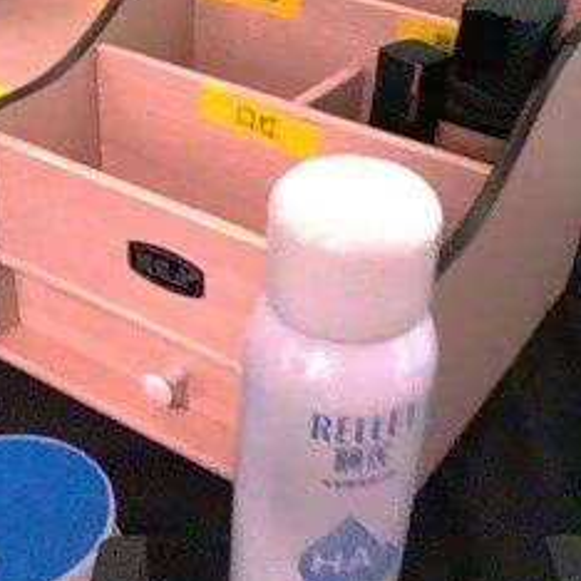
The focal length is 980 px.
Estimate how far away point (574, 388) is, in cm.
37.7
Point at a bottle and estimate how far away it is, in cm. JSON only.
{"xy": [341, 343], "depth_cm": 19.8}
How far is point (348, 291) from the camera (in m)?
0.190
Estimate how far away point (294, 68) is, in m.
0.392
